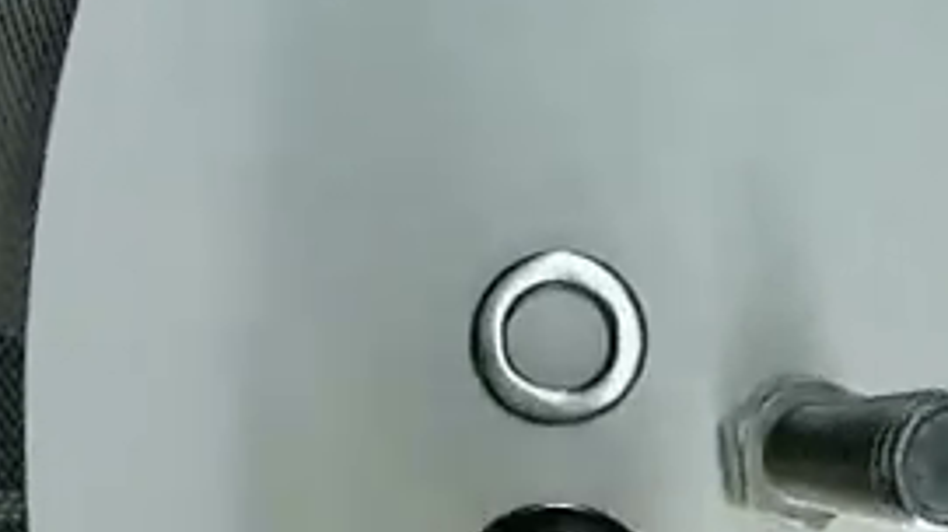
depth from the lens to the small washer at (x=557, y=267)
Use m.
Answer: 0.16
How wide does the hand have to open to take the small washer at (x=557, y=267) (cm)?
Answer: 4
